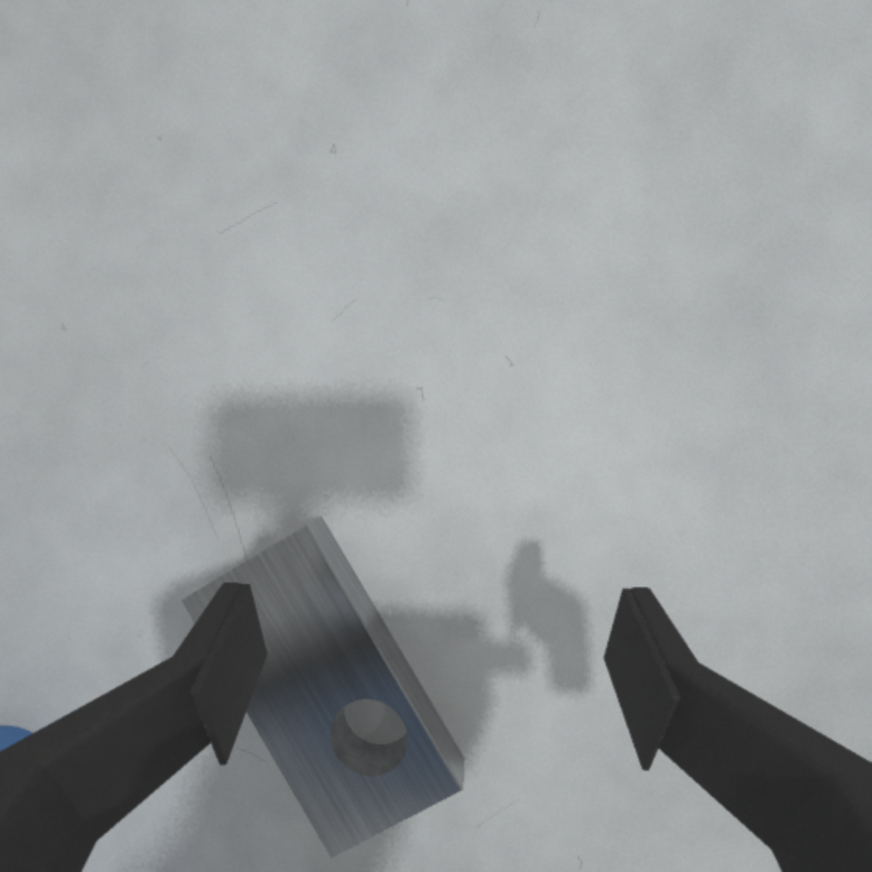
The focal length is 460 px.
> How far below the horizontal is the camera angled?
85 degrees
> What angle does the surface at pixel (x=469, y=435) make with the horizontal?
0 degrees
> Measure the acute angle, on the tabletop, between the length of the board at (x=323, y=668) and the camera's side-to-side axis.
59 degrees
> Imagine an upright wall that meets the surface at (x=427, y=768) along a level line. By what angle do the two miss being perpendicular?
0 degrees
